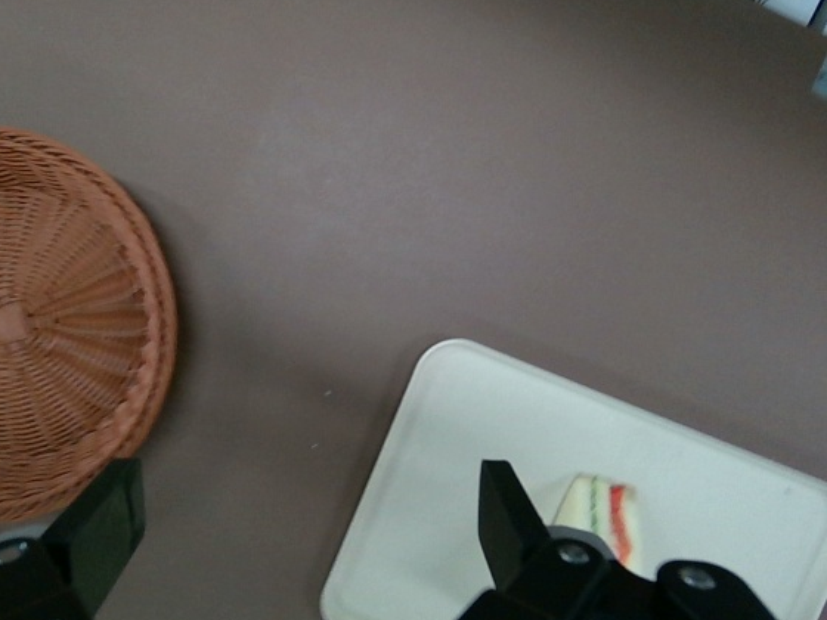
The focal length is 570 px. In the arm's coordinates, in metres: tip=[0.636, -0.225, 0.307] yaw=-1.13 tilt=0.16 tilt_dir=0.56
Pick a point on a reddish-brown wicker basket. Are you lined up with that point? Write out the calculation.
Reddish-brown wicker basket: at (31, 316)
Spot straight below the gripper: (349, 345)
Error right in the image ≈ -0.256 m
Error up in the image ≈ 0.027 m
Image right, in the arm's axes = (cos(yaw), sin(yaw)) = (cos(-1.13), sin(-1.13)) = (0.427, -0.904)
Image up, in the arm's axes = (-sin(yaw), cos(yaw)) = (0.904, 0.427)
Move = error right × image right + error up × image up = -0.256 × (0.427, -0.904) + 0.027 × (0.904, 0.427) = (-0.085, 0.243) m
Goal = tip + move = (0.636, -0.225) + (-0.085, 0.243) = (0.551, 0.018) m
Length of the move = √((-0.085)² + 0.243²) = 0.257 m
Lined up (within 0.02 m)? 0.257 ≥ 0.02, so no
